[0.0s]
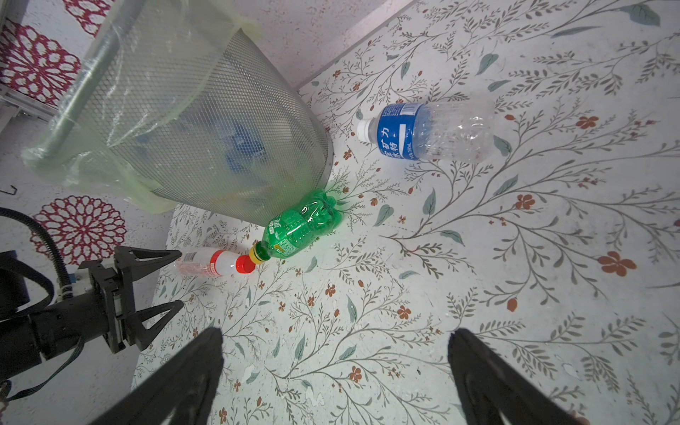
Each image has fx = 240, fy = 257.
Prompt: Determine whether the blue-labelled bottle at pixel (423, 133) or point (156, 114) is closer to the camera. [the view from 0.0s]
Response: point (156, 114)

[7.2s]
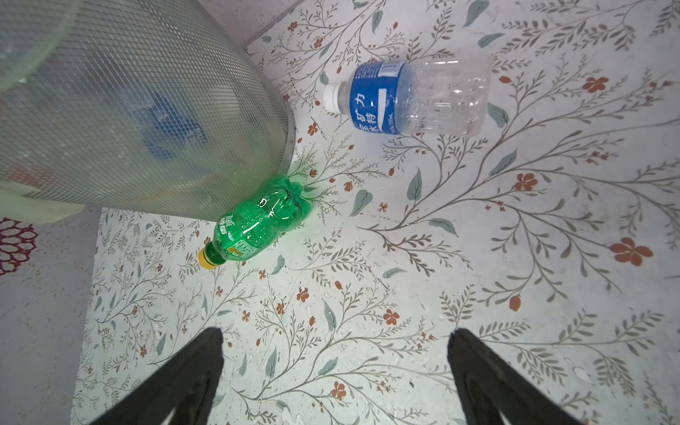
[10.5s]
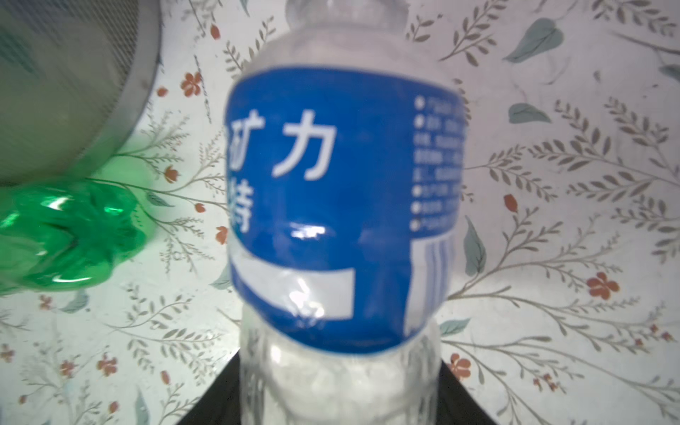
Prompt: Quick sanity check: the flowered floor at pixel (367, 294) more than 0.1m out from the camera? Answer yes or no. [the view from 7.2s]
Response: yes

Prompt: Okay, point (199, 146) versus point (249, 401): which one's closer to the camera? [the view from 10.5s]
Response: point (249, 401)

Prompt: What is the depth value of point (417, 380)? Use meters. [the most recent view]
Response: 0.068m

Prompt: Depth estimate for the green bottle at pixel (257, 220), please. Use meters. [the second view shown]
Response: 0.264m

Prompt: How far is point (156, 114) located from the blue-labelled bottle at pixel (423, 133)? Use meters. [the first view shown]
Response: 0.260m

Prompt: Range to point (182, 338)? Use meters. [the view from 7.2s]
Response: 0.362m

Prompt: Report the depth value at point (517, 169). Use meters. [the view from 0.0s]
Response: 0.251m

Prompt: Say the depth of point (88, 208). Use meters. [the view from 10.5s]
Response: 0.133m

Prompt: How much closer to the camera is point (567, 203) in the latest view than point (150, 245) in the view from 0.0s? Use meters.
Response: 0.592m

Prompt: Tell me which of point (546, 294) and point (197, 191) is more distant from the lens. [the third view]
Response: point (197, 191)

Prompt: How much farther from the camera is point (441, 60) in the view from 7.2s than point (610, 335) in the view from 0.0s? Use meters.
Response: 0.079m

